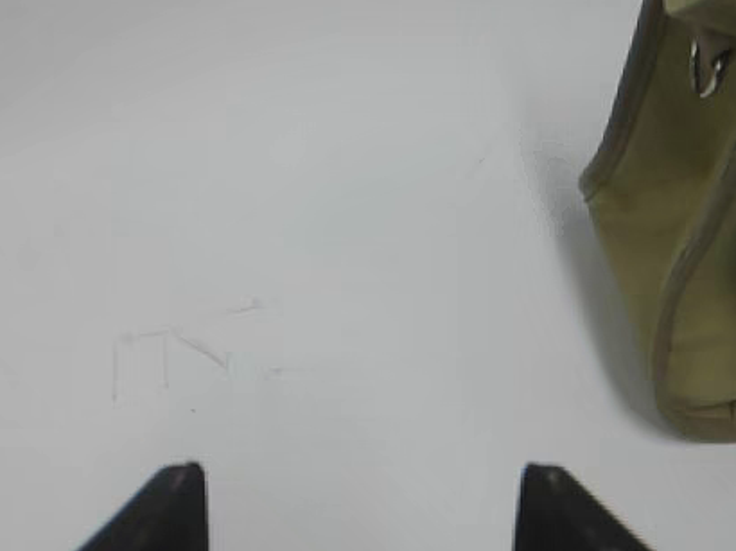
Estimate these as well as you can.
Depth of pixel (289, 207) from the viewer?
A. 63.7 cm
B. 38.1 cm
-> B
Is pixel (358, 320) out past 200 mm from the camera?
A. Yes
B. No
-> A
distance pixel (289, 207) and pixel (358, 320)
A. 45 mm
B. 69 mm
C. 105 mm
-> B
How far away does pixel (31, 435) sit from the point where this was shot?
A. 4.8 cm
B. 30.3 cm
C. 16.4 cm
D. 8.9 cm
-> B
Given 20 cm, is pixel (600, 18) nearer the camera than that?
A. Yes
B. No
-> B
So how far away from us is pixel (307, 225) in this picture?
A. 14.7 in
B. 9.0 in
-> A
